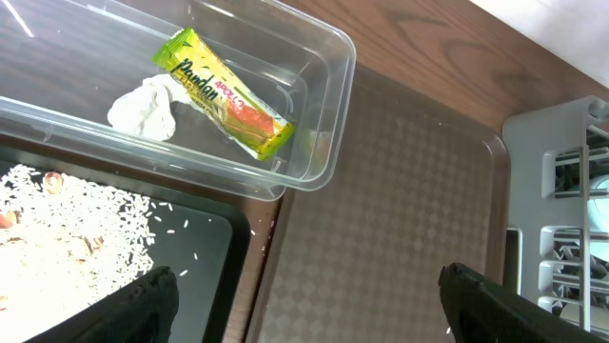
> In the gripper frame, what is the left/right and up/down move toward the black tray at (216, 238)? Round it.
3 in to the left / 4 in down
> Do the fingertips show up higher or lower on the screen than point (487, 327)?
Higher
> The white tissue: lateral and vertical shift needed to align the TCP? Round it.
5 in to the left / 0 in up
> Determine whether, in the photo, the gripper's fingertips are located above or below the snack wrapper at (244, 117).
Below
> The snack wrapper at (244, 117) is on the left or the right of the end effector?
Left
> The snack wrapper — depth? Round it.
12 in
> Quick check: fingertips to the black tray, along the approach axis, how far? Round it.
6 in
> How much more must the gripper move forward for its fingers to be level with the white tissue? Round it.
7 in
